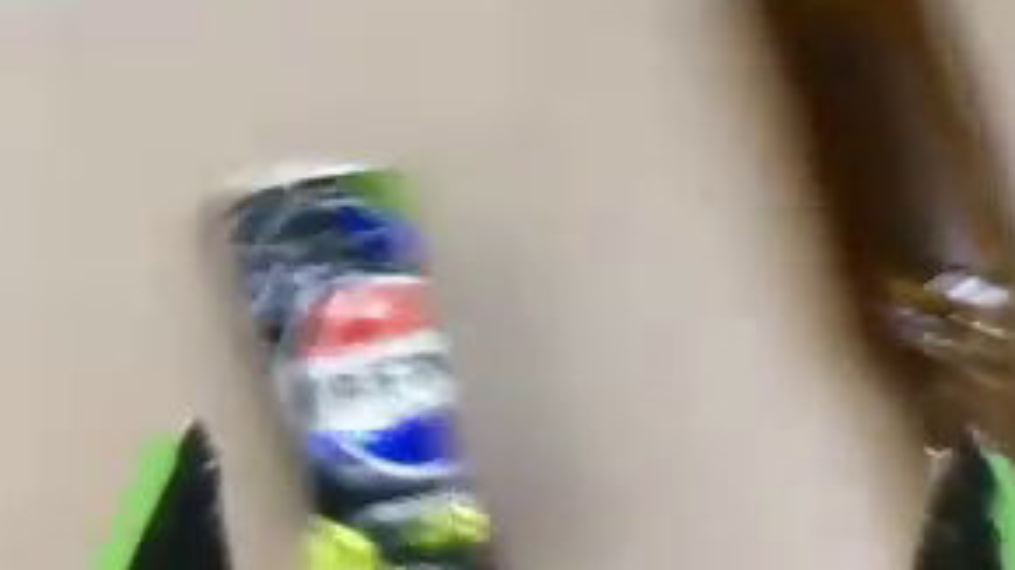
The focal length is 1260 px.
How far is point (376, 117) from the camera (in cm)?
32.0
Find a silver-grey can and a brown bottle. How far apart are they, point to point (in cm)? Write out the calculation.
Silver-grey can: at (365, 407), depth ≈ 27.0 cm
Brown bottle: at (897, 155), depth ≈ 29.0 cm
Gap in the image plane ≈ 13.6 cm
Depth gap = 29.0 - 27.0 = 2.0 cm
Straight-line distance = sqrt(gap in the image plane^2 + depth gap^2) = sqrt(13.6^2 + 2.0^2) = 13.7 cm
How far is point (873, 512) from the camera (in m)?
0.30
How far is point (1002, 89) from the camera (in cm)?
31.9
